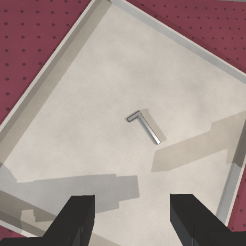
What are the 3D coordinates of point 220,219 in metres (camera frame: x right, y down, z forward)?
(0.091, 0.090, 0.132)

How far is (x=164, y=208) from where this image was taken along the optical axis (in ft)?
0.427

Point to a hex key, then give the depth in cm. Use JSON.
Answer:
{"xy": [144, 125], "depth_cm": 13.6}

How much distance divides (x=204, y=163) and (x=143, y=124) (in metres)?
0.073

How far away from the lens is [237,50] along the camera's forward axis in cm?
17.6

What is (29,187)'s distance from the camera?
0.118 m

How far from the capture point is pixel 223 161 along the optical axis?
0.146 metres

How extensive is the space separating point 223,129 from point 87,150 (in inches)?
5.57

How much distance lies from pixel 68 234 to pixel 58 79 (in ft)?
0.396

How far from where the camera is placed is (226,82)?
0.162m

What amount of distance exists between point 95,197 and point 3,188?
0.234ft

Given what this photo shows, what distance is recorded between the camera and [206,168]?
142 mm

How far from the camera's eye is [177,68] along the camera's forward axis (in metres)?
0.156

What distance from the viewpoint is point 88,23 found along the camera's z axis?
0.150m

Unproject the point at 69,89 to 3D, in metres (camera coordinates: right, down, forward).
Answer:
(-0.049, -0.031, 0.136)

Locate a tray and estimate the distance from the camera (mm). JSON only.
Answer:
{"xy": [111, 151], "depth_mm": 132}
